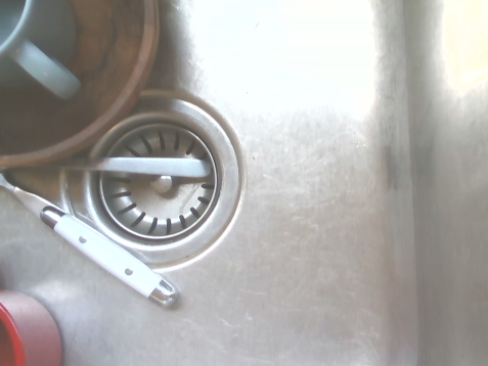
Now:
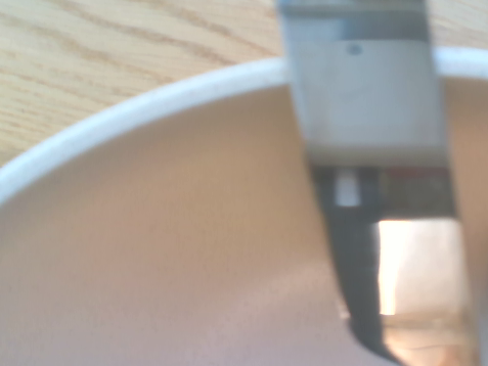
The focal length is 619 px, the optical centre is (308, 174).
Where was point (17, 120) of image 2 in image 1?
out of view
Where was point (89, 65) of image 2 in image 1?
out of view
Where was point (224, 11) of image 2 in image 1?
out of view
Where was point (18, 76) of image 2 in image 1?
out of view
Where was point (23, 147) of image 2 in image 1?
out of view
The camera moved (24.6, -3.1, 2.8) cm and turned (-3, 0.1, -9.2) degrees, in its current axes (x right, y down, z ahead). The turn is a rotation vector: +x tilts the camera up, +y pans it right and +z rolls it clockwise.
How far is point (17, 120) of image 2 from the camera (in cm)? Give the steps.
In image 1: out of view, so can't triangulate
Estimated depth ≈ 17.0 cm
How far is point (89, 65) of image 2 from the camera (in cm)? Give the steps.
In image 1: out of view, so can't triangulate
Estimated depth ≈ 17.0 cm
